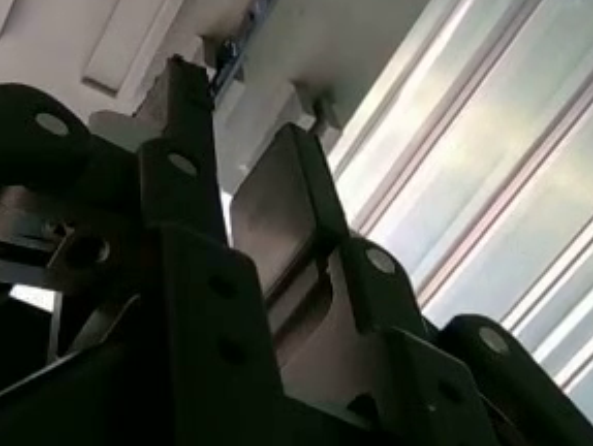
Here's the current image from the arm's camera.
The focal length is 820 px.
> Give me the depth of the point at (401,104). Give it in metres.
0.297 metres
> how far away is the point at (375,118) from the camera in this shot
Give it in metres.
0.300 metres
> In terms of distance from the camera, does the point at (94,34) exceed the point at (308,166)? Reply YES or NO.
YES
